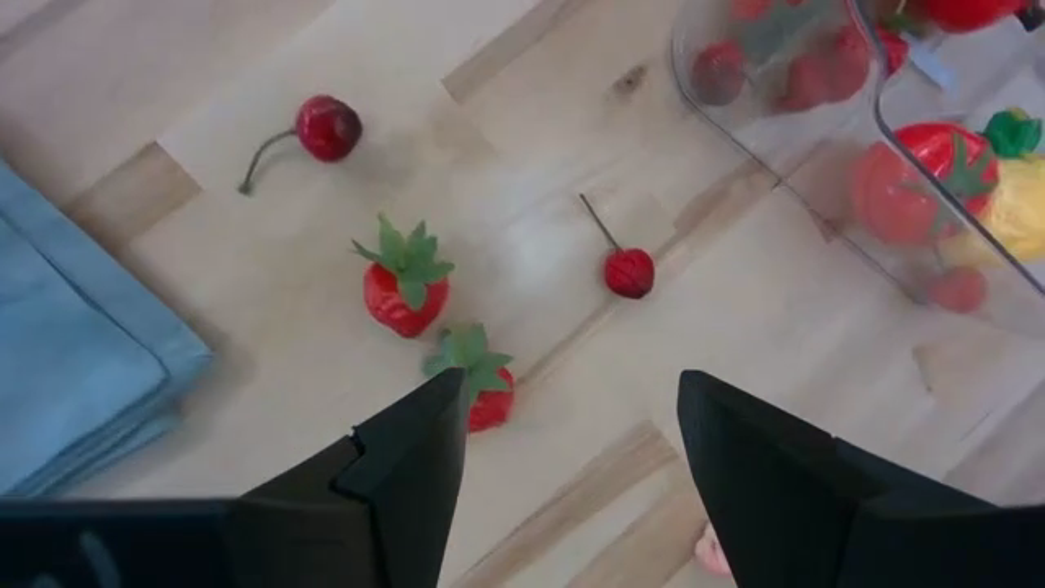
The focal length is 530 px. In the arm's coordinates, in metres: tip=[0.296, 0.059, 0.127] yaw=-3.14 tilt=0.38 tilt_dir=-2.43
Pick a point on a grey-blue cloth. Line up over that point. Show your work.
Grey-blue cloth: pixel (103, 358)
Spot straight below the gripper: (467, 315)
Error right in the image ≈ -0.131 m
Error up in the image ≈ -0.009 m
Image right, in the arm's axes = (cos(yaw), sin(yaw)) = (cos(-3.14), sin(-3.14)) = (-1.000, -0.002)
Image up, in the arm's axes = (-sin(yaw), cos(yaw)) = (0.002, -1.000)
Move = error right × image right + error up × image up = -0.131 × (-1.000, -0.002) + (-0.009) × (0.002, -1.000) = (0.131, 0.009) m
New position = tip + move = (0.296, 0.059) + (0.131, 0.009) = (0.427, 0.068) m
Distance to move = √(0.131² + 0.009²) = 0.131 m
Lined up to begin with (within 0.02 m)? 0.131 ≥ 0.02, so no
